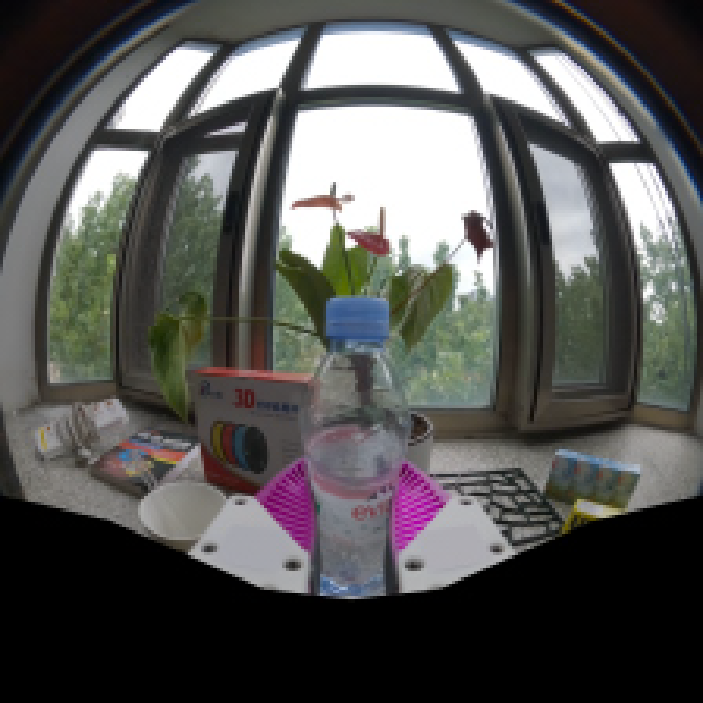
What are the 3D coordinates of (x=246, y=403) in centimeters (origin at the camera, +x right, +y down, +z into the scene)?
(-15.8, 7.9, 38.6)

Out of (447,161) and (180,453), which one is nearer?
(180,453)

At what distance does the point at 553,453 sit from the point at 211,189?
1278 mm

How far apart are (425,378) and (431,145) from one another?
0.73 meters

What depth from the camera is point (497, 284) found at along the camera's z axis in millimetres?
664

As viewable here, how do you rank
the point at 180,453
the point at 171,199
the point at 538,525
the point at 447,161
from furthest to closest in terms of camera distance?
the point at 171,199
the point at 447,161
the point at 180,453
the point at 538,525

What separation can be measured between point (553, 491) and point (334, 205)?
23.98 inches

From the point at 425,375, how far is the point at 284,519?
0.67 m

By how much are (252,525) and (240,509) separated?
1.1 centimetres

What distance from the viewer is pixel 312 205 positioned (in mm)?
375

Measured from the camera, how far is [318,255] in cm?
71.7

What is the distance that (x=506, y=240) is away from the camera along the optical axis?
0.64 m

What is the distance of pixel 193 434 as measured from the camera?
566 mm

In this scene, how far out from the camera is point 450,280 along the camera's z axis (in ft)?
1.27

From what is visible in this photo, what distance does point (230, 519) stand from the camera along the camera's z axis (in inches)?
3.06

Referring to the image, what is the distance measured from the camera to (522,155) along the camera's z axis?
513 mm

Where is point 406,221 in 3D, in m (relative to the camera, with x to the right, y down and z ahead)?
(0.150, -0.356, 0.688)

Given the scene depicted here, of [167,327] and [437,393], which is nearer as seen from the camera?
[167,327]

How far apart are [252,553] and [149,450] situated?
56.8 cm

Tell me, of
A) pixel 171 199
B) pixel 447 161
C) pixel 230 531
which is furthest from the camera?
pixel 171 199

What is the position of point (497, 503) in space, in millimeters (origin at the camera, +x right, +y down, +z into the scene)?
(244, 257, 358)

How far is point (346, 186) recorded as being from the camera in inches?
27.40

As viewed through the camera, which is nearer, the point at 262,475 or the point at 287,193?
the point at 262,475
